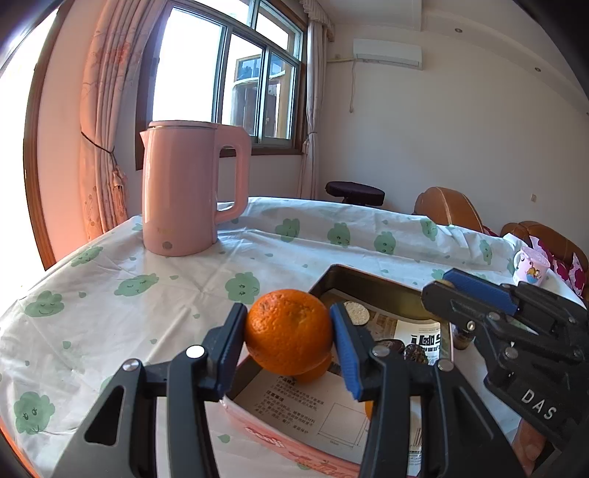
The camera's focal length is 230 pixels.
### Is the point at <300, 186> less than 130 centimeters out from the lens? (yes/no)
No

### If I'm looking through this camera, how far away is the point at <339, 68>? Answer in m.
Approximately 1.924 meters

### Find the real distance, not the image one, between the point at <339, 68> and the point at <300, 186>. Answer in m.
Approximately 1.576 meters

